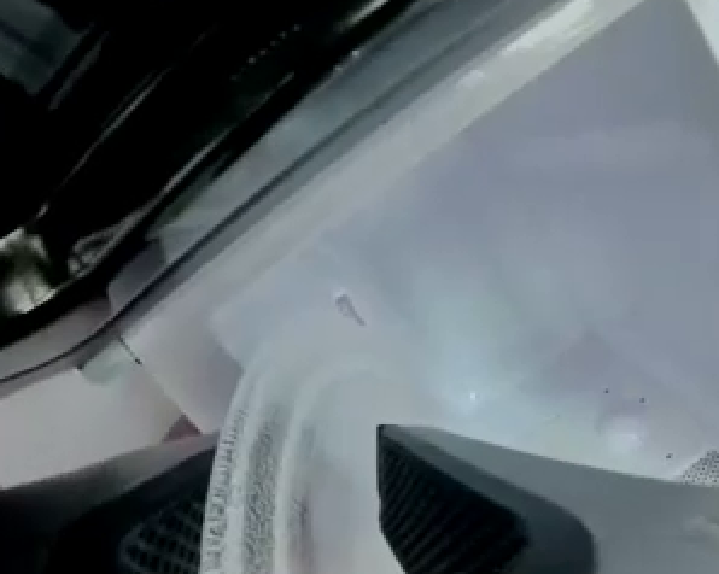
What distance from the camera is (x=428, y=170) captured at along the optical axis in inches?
12.99

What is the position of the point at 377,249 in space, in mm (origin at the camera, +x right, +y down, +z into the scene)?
(18, -36, 353)

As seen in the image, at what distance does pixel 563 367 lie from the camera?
354 millimetres

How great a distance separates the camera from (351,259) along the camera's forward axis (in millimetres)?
350

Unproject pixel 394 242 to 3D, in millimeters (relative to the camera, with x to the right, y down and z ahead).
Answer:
(34, -43, 352)

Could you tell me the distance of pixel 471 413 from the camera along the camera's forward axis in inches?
15.53

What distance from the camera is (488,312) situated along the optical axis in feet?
1.232

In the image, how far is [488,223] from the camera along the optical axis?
34.1 centimetres

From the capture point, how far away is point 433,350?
0.387 metres

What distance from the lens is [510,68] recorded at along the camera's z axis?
0.081 m

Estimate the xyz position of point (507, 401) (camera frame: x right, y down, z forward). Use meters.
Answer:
(0.161, 0.125, 0.380)

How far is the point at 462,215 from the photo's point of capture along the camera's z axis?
34.3 centimetres
